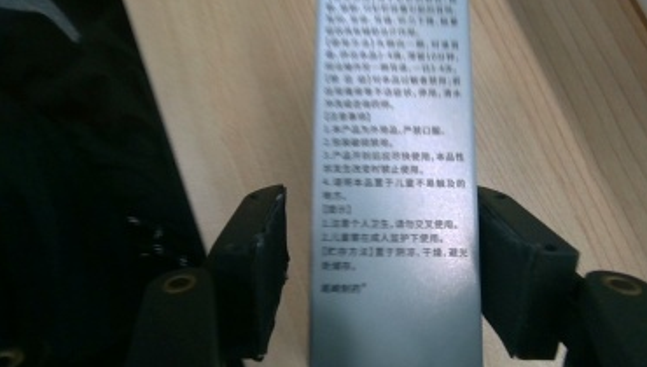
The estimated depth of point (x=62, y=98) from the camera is 9.6in.
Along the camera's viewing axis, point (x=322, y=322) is 3.0in out.
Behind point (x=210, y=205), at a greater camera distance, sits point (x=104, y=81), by 2.6in.
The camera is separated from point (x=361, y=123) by 3.5in.
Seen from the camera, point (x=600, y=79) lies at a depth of 6.8in.
